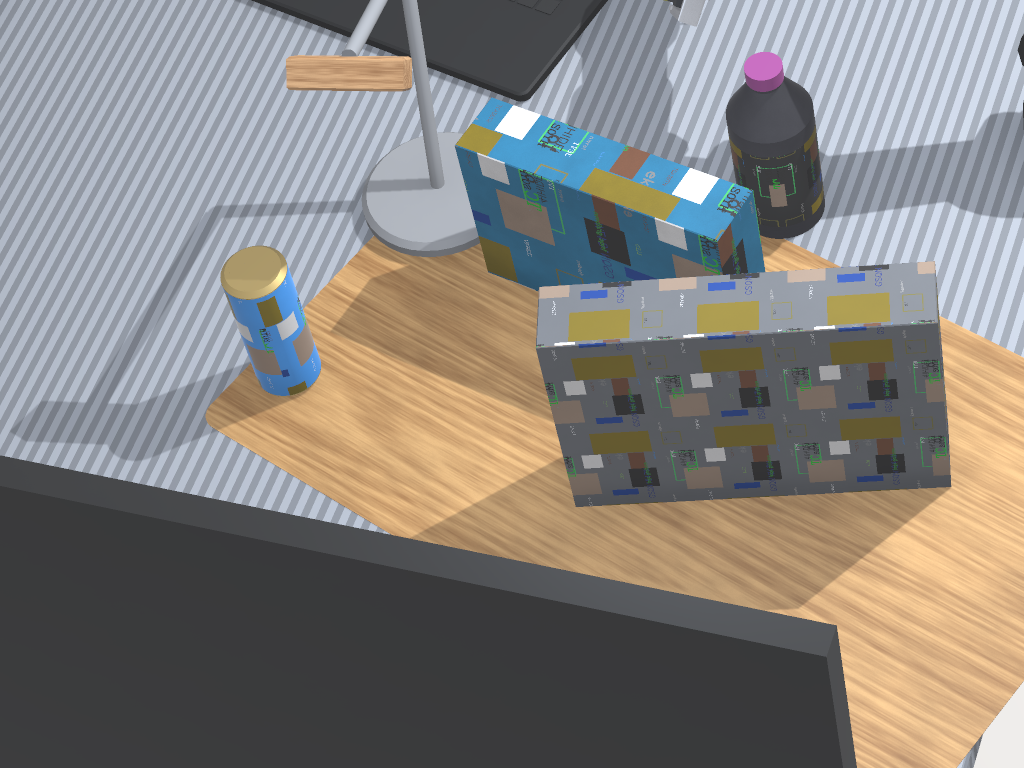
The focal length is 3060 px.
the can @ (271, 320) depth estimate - 2.37 meters.
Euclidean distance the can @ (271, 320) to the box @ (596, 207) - 0.27 meters.
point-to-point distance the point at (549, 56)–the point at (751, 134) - 0.30 meters.
